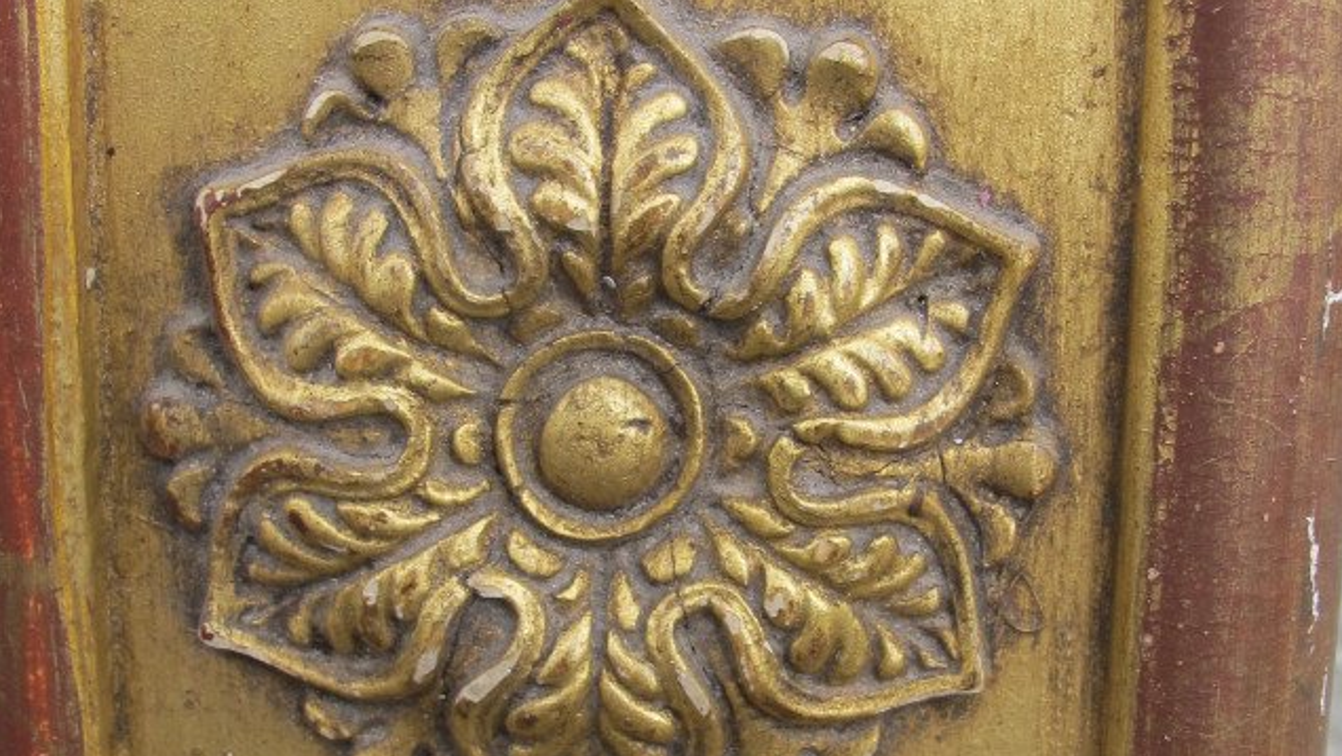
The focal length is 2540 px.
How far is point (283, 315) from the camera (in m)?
0.17
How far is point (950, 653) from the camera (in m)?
0.18
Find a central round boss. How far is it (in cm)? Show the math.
Position in the image: (598, 433)
Edge pixels: (564, 537), (634, 332)
Span in the image = sqrt((634 - 564)^2 + (537 - 332)^2) = 217 px
True span: about 1.5 cm
Distance = focal length * true span / span in the image = 2540 * 1.5 / 217 = 17.6 cm
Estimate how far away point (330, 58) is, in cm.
17.2
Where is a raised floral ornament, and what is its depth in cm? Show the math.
Position in the image: (608, 412)
Edge pixels: (176, 322), (1026, 512)
Span in the image = sqrt((1026 - 176)^2 + (512 - 322)^2) = 871 px
True span: about 6.0 cm
Distance = focal length * true span / span in the image = 2540 * 6.0 / 871 = 17.5 cm
